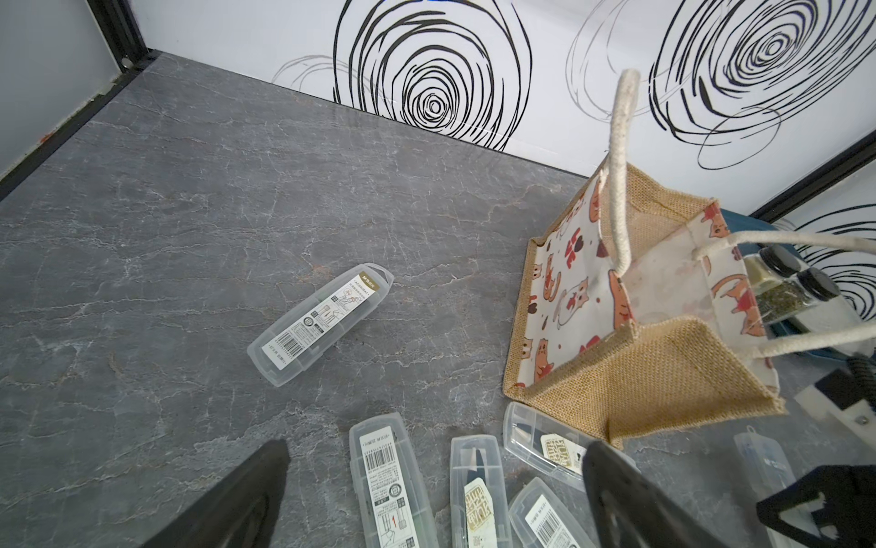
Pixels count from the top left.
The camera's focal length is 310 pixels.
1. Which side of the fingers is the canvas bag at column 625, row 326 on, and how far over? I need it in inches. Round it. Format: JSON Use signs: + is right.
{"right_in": 5}
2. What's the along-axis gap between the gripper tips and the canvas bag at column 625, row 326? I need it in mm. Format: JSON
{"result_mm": 96}
